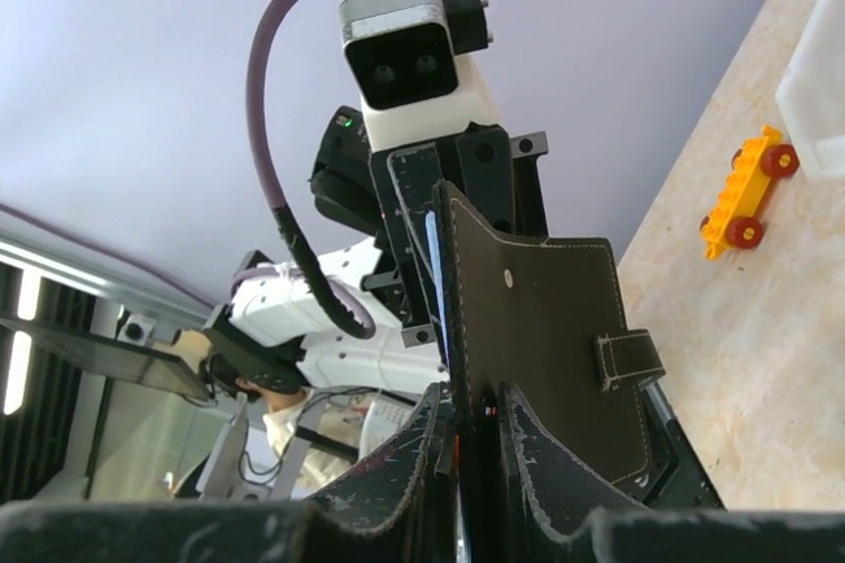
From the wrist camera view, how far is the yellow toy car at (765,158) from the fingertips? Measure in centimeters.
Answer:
41.3 centimeters.
